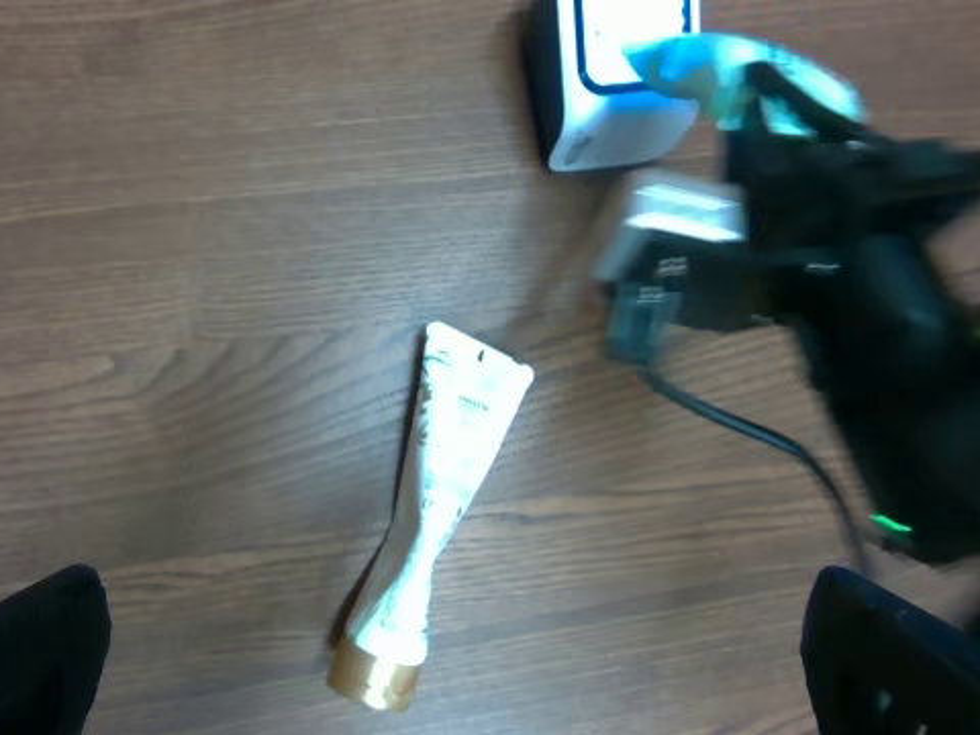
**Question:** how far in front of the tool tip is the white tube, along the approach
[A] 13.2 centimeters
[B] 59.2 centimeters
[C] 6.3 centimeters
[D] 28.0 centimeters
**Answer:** D

